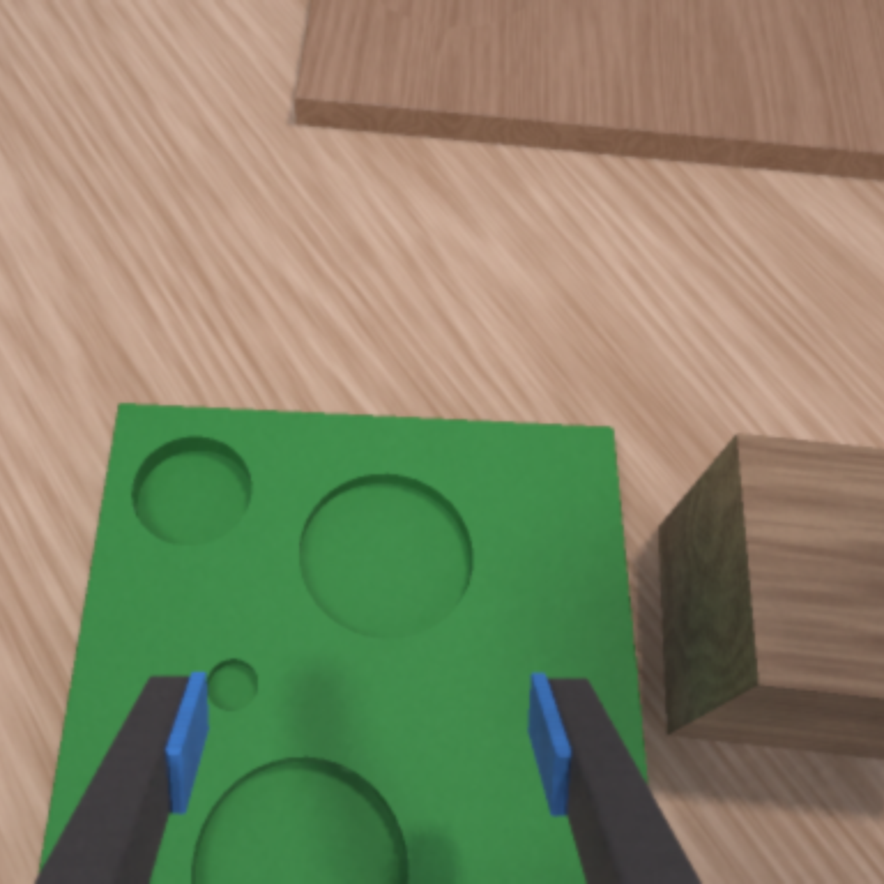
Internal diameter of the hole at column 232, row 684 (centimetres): 1.0
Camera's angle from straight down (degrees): 28
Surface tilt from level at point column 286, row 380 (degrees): 0
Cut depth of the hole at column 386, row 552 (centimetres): 0.5
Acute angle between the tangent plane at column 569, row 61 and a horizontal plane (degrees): 0
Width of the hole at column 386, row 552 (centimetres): 3.6
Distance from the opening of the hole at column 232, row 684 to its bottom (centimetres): 0.4
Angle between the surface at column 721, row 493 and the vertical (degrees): 0
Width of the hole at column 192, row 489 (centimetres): 2.5
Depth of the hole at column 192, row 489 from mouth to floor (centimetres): 0.7
